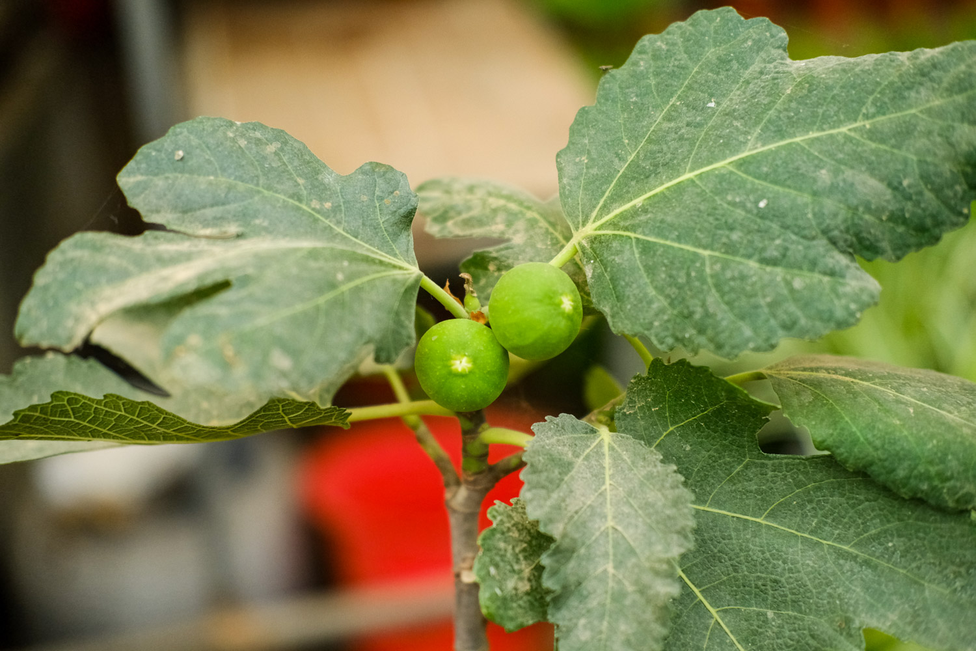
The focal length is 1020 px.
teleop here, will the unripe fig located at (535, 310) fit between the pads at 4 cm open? yes
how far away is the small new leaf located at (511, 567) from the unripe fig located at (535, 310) 6.7 cm
